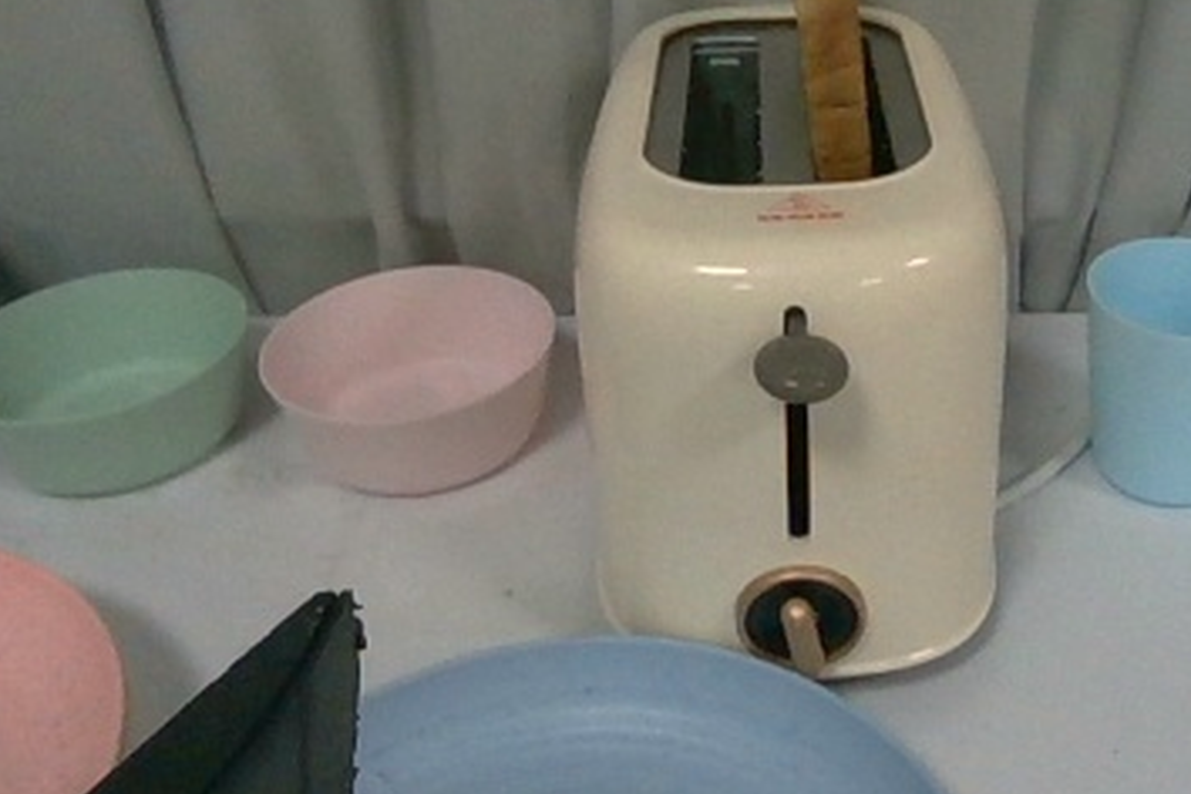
> Choose which is longer in real life, the cream toaster or the blue cup.
The cream toaster
> Getting the cream toaster to the blue cup means moving it which way on screen, right or left?
Right
